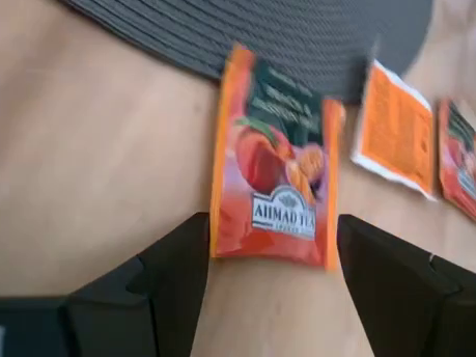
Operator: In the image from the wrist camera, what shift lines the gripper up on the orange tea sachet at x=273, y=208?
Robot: 0.1 centimetres to the left, 1.0 centimetres up
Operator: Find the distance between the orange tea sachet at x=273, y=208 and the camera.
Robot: about 10.3 centimetres
